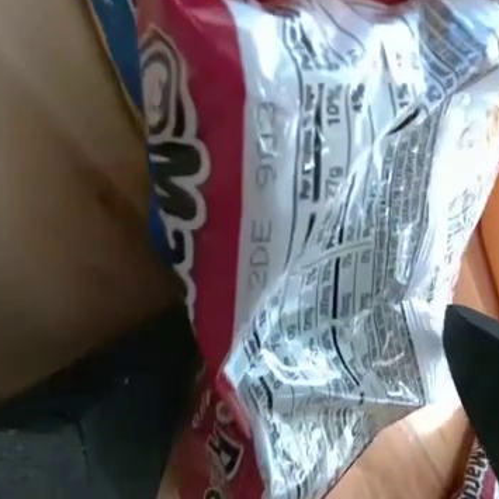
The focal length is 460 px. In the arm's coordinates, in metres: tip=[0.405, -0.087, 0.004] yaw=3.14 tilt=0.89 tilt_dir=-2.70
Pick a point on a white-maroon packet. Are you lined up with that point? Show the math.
White-maroon packet: pixel (357, 234)
Where the gripper would land if lowered straight down: (325, 324)
Gap right in the image ≈ -0.019 m (as if seen from straight overhead; perspective puts the point's pixel right of the landing spot)
Gap up in the image ≈ 0.021 m
Image right, in the arm's axes = (cos(yaw), sin(yaw)) = (cos(3.14), sin(3.14)) = (-1.000, 0.002)
Image up, in the arm's axes = (-sin(yaw), cos(yaw)) = (-0.002, -1.000)
Move = gap right × image right + gap up × image up = -0.019 × (-1.000, 0.002) + 0.021 × (-0.002, -1.000) = (0.019, -0.021) m
New position = tip + move = (0.405, -0.087) + (0.019, -0.021) = (0.424, -0.108) m
Length of the move = √(0.019² + (-0.021)²) = 0.028 m
Lined up (within 0.02 m)? 0.028 ≥ 0.02, so no
